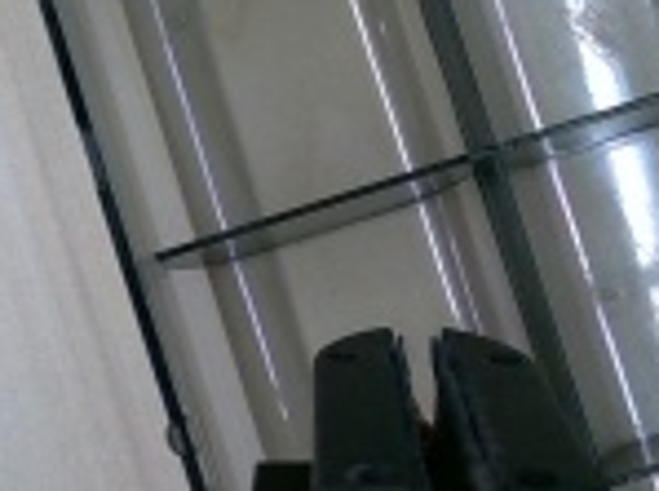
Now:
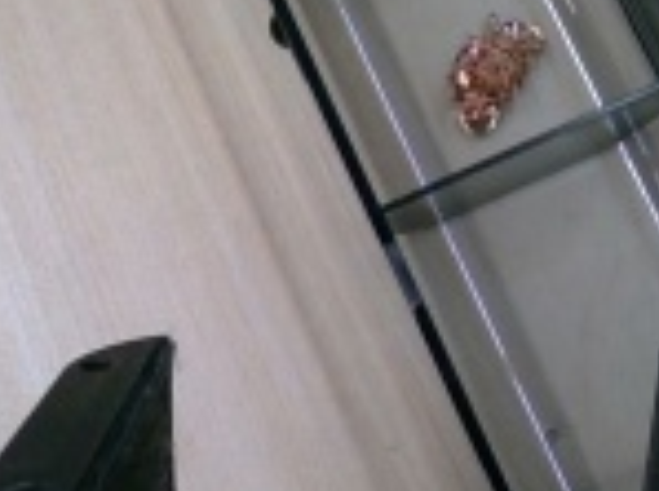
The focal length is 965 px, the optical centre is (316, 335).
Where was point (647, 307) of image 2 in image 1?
out of view
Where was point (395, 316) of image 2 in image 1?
out of view
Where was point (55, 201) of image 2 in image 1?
out of view
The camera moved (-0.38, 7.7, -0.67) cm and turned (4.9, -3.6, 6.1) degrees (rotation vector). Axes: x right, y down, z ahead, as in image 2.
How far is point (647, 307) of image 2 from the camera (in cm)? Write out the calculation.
Same point in image 1: out of view, so can't triangulate
Depth by eye ≈ 18.0 cm
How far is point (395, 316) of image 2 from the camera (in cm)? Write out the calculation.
Same point in image 1: out of view, so can't triangulate
Depth by eye ≈ 18.5 cm
